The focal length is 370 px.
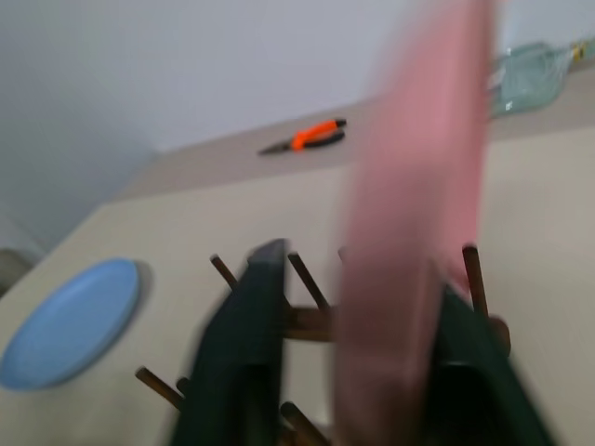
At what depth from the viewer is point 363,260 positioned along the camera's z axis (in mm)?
77

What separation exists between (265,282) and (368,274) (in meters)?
0.022

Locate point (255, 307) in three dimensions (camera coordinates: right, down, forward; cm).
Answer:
(-0.7, 1.7, 7.3)

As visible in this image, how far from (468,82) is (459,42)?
0.010 m

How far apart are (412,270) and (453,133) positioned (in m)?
0.032

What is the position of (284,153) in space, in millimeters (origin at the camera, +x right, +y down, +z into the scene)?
(-13, -118, 628)

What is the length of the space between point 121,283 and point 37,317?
5.42 inches

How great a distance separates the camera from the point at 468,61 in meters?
0.091

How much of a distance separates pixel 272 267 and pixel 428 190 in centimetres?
3.8

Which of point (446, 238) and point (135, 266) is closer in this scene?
point (446, 238)

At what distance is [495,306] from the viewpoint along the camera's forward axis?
0.877ft

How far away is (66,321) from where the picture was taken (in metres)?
0.509

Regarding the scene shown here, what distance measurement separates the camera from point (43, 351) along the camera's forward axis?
0.474m

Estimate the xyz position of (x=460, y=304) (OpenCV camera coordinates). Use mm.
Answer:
(35, 17, 75)

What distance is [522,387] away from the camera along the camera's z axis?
6.0 centimetres

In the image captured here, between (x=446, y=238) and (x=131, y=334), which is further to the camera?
(x=131, y=334)

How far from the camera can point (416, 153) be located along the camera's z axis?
0.079 meters

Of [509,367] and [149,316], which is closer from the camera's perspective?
[509,367]

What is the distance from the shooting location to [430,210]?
74 mm

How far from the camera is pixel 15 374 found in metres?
0.445

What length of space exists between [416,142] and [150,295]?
1.536ft
